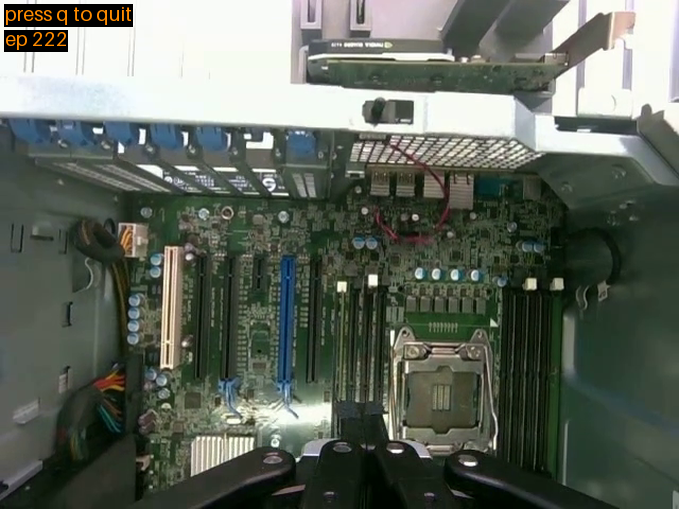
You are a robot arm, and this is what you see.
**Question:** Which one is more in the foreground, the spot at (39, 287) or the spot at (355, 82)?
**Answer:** the spot at (39, 287)

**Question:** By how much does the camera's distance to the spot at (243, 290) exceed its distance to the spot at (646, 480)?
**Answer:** 78 mm

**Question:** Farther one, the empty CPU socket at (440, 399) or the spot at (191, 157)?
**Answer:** the empty CPU socket at (440, 399)

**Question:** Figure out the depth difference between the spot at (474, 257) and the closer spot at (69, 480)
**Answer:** 100 mm

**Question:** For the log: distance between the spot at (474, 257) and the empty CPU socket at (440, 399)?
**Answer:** 109 mm

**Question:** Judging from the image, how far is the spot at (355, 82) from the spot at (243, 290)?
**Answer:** 166 mm

